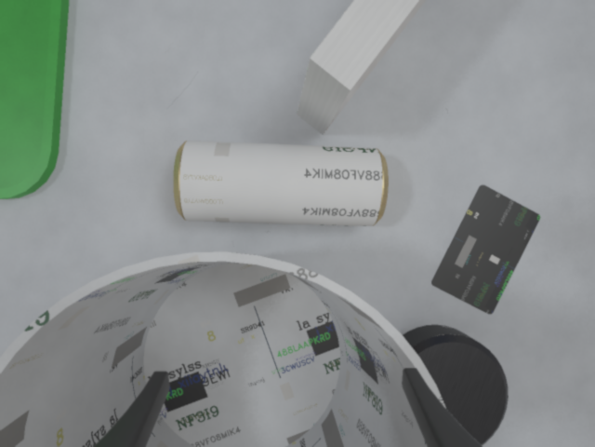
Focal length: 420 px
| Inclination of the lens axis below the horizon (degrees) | 86° |
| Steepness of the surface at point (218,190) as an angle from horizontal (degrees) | 16° |
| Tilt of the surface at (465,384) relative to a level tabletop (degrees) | 0° |
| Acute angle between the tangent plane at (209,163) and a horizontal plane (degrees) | 20° |
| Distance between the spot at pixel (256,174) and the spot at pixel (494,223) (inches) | 7.4 inches |
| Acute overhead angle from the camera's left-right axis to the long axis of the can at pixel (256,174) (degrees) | 2° |
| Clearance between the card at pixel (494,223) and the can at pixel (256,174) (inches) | 2.6 inches |
